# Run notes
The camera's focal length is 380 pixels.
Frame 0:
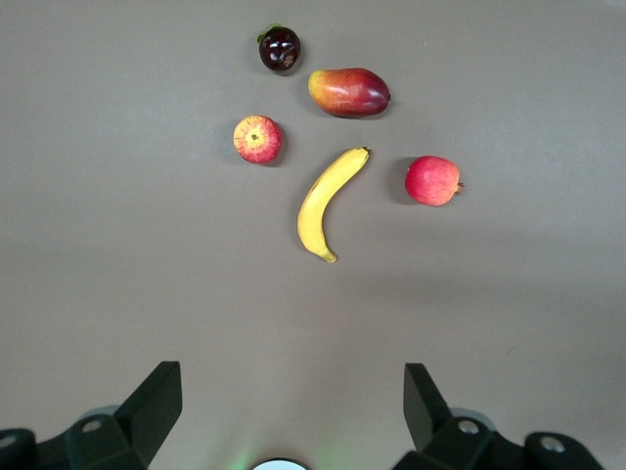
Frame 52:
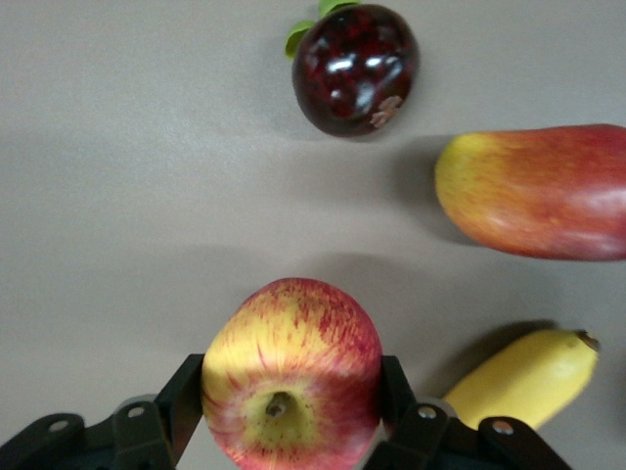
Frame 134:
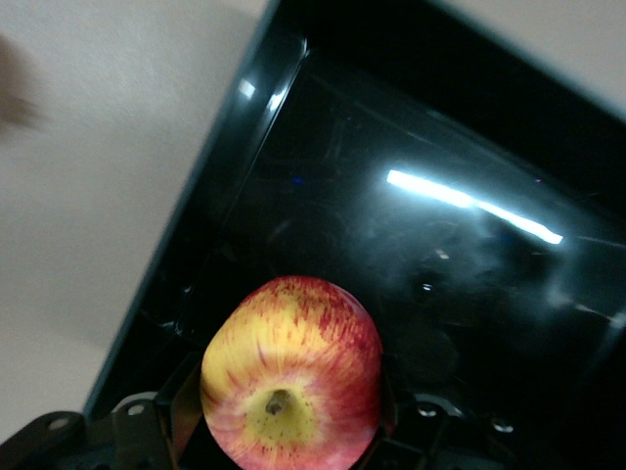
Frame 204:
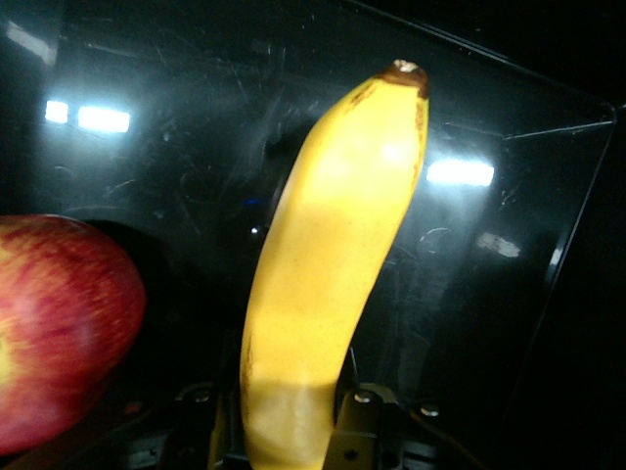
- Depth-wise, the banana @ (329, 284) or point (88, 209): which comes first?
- The banana @ (329, 284).
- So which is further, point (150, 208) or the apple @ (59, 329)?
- Point (150, 208).
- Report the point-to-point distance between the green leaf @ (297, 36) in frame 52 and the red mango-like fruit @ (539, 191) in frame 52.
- 5.3in.
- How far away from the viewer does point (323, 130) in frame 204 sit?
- 4.1in.
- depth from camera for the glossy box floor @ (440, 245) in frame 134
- 10.4in.
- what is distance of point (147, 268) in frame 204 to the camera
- 6.5in.
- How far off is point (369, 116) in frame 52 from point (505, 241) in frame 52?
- 3.5in.
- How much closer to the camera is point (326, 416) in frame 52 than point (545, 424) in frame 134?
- 6.6in.
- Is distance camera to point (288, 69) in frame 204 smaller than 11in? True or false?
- True.
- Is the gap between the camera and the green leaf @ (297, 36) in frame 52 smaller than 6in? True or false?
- False.
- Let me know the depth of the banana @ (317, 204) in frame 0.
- 23.2in.
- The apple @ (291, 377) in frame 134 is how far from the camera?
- 4.9in.
